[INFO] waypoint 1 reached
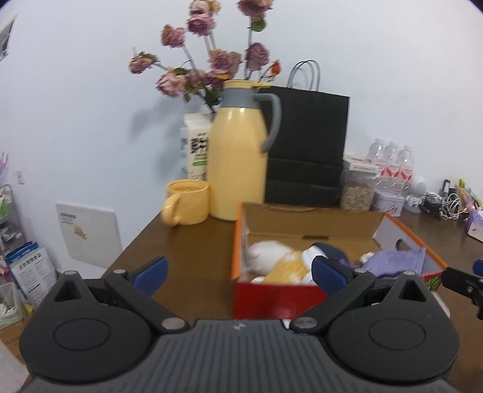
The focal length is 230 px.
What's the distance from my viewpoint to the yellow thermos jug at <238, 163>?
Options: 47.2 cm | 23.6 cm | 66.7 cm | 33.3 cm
47.2 cm
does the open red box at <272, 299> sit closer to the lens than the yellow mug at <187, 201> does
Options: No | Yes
Yes
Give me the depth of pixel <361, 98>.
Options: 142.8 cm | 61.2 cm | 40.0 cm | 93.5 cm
61.2 cm
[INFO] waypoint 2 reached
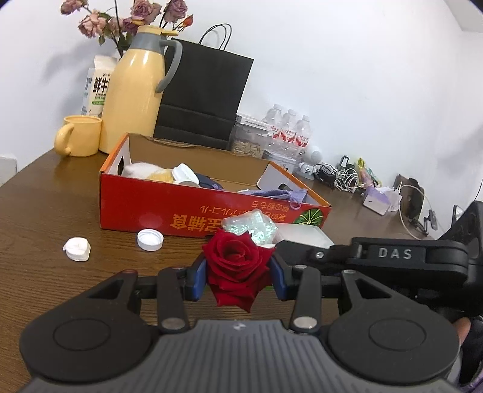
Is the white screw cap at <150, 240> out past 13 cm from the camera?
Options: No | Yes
Yes
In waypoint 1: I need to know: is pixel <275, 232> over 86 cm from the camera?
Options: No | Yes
No
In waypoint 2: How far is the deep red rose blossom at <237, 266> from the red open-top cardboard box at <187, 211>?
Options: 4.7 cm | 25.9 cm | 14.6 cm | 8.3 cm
14.6 cm
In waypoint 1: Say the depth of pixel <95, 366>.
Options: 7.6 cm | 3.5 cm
3.5 cm
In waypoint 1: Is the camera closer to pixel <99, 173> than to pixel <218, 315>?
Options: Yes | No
No
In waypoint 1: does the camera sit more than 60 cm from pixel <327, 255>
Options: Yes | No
No
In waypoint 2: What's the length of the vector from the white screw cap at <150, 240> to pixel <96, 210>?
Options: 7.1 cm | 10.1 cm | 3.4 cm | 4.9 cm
10.1 cm
